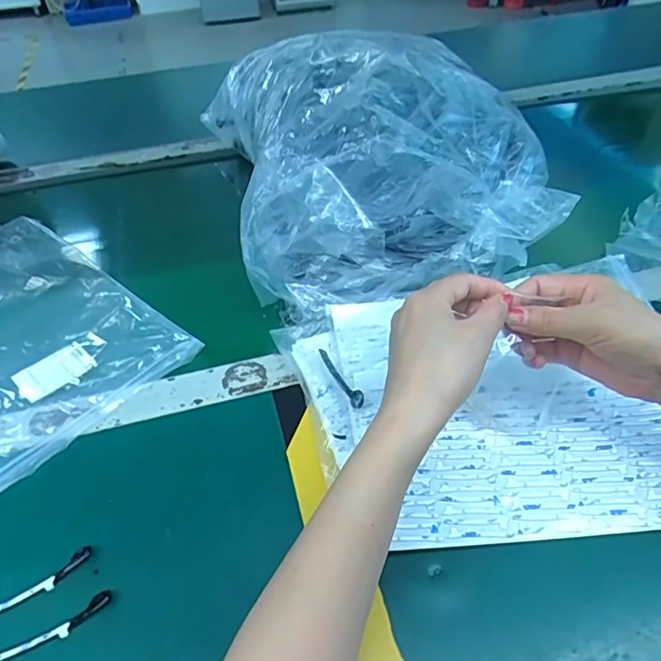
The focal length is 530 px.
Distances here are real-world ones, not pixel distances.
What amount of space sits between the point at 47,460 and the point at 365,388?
0.263m

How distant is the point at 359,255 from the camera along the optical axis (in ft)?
1.650

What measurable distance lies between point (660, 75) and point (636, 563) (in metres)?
0.836

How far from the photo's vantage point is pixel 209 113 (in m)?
0.771

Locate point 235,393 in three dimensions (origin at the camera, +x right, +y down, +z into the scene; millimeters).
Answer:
(-83, 55, 468)

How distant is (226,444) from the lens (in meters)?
0.430

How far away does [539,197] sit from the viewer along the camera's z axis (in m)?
0.449

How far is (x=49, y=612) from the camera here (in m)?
0.345

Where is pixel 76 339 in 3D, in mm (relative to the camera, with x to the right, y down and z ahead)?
(-252, 9, 528)

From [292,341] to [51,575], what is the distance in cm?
25.9

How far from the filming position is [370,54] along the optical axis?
52.0 centimetres

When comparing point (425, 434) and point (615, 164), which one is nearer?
point (425, 434)

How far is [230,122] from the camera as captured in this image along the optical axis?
70.7cm

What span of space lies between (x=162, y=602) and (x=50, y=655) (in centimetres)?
7.1

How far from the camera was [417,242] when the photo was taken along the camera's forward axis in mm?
502

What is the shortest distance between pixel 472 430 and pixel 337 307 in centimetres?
17.1

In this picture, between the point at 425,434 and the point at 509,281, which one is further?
the point at 509,281

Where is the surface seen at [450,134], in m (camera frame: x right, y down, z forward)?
(0.109, -0.177, 0.482)

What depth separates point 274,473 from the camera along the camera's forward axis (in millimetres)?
410

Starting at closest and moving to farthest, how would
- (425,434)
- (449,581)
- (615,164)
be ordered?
(425,434), (449,581), (615,164)

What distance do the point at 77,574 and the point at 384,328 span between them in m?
0.309

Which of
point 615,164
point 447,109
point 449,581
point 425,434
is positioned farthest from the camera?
point 615,164

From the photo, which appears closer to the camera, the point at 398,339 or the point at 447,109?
the point at 398,339
